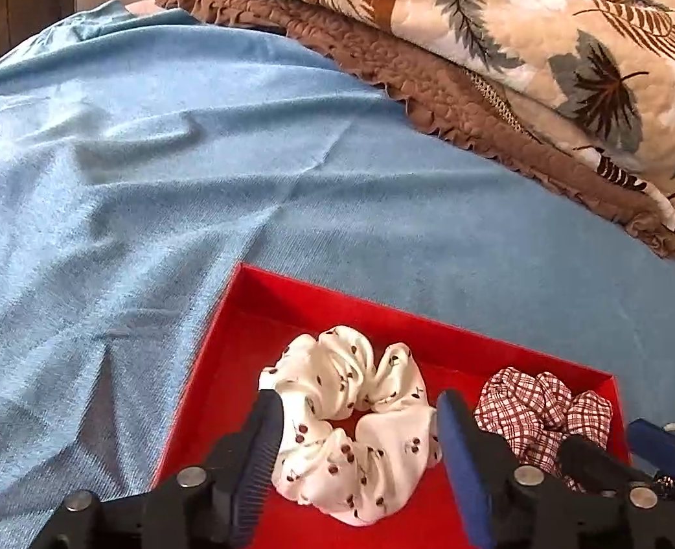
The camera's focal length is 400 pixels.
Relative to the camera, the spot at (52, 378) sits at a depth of 150 millimeters.
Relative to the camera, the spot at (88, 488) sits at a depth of 127 millimeters.
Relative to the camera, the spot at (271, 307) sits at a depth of 198 millimeters.
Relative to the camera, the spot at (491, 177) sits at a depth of 388 millimeters.
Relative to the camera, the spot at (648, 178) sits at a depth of 383 millimeters.
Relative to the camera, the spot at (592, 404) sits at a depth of 179 millimeters.
